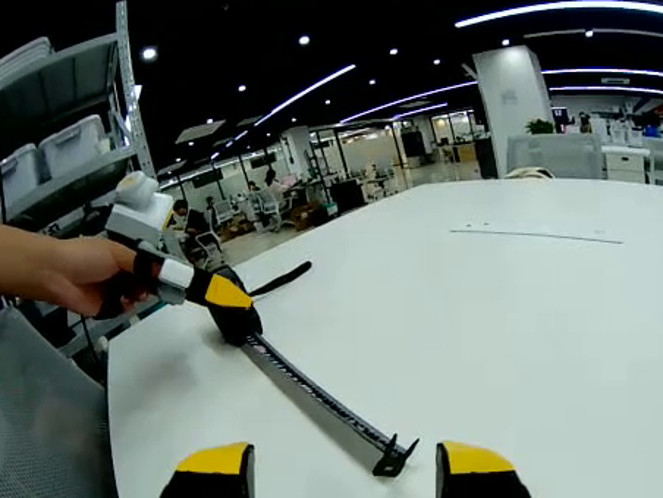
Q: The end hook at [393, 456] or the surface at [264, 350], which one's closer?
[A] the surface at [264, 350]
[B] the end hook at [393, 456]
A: [B]
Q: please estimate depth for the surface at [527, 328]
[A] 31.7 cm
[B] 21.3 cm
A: [B]
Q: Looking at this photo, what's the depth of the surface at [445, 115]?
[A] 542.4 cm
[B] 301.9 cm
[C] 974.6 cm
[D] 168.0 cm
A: [A]
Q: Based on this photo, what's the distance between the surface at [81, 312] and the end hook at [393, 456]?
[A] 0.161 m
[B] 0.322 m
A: [B]
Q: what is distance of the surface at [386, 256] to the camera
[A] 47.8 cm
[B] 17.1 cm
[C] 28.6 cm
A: [A]
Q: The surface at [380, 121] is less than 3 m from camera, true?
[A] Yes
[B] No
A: [B]
